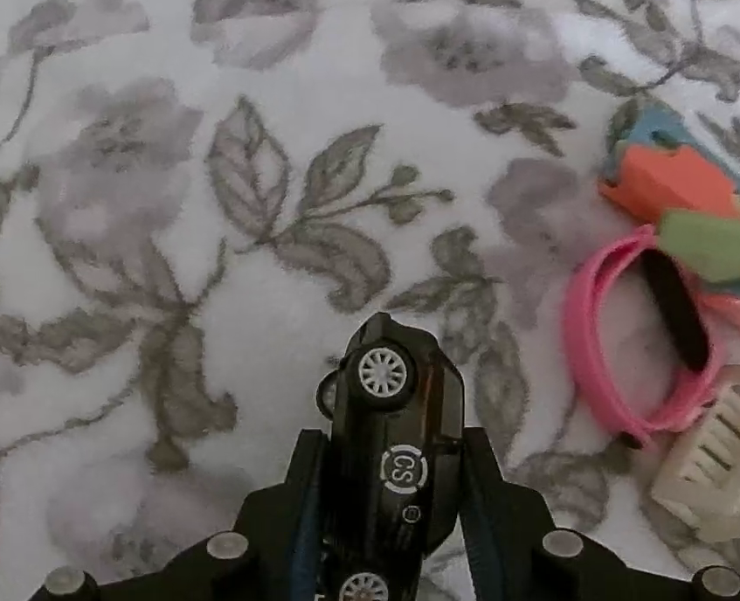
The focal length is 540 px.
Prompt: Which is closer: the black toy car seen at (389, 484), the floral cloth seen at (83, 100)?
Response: the black toy car

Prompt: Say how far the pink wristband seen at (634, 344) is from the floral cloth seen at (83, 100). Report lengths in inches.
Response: 8.1 inches

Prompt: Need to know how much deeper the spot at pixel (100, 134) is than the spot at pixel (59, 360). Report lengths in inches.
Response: 0.8 inches

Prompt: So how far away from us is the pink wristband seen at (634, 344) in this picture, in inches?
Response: 6.1 inches

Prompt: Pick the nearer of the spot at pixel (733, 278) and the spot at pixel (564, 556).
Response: the spot at pixel (564, 556)

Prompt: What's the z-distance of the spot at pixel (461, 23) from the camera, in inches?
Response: 7.3 inches

